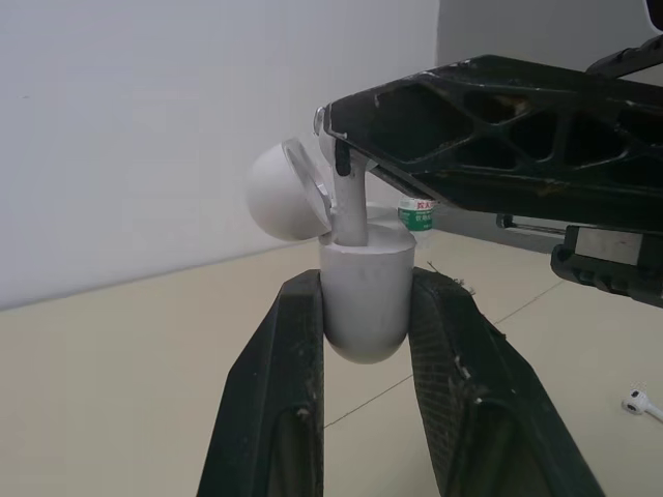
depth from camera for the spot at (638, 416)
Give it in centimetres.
30.1
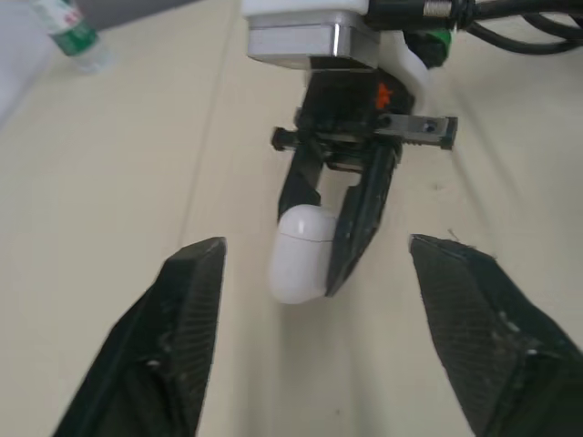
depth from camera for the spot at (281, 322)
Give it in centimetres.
25.3
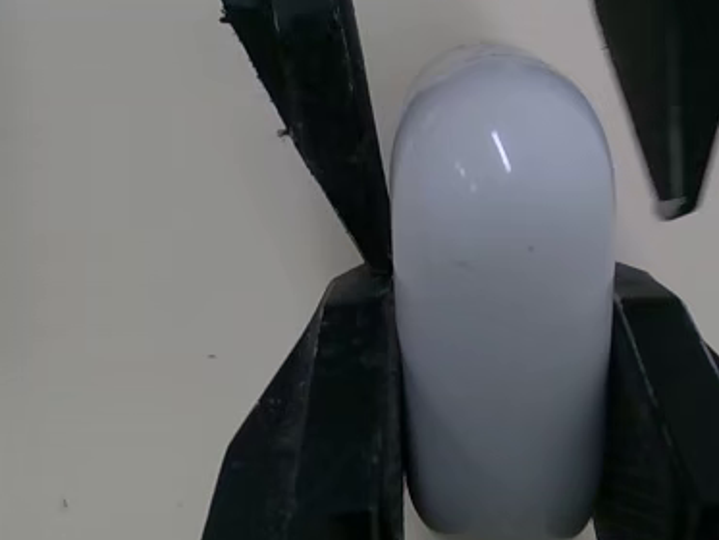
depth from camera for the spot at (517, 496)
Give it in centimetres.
7.0
